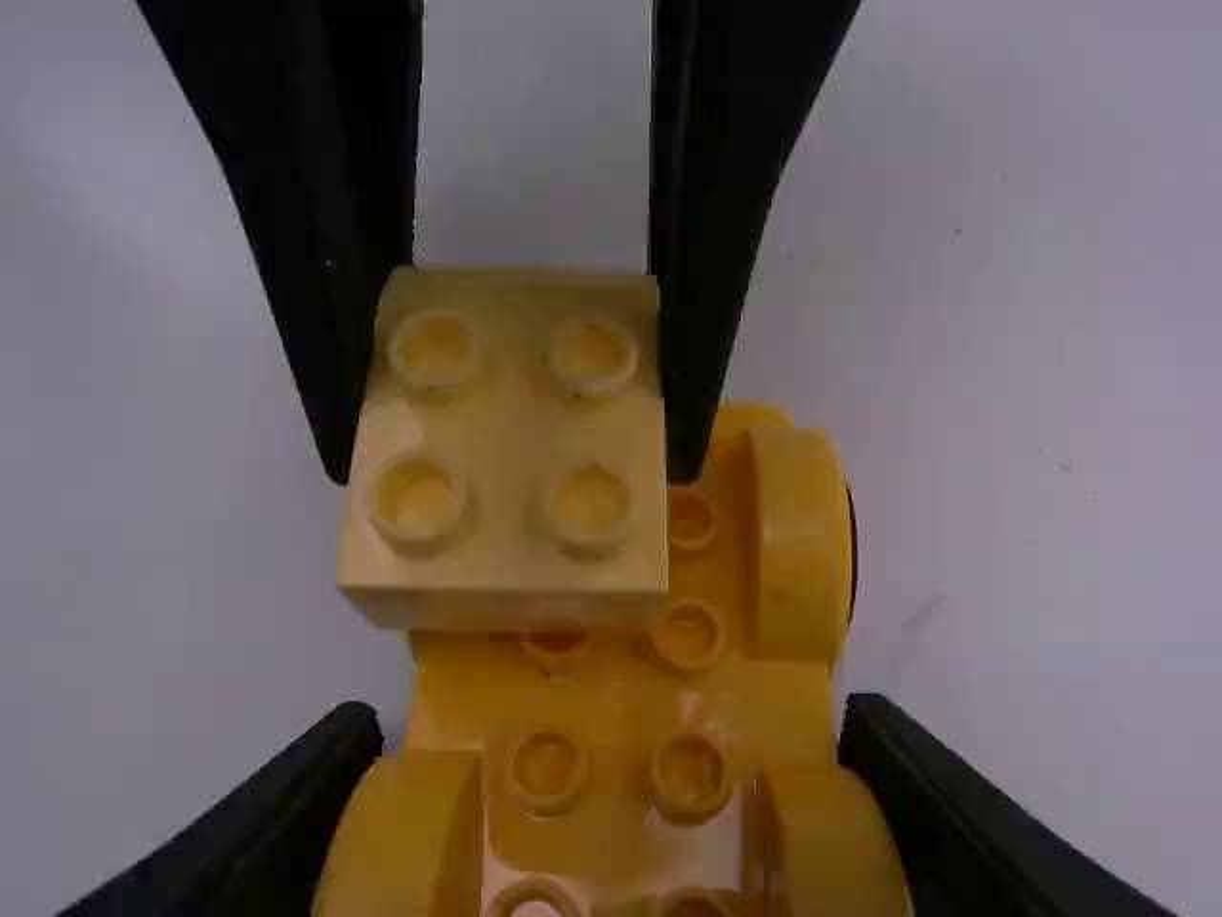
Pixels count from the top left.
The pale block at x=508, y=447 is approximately 3.1 cm in width.
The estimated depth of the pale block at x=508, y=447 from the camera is 7.7 cm.
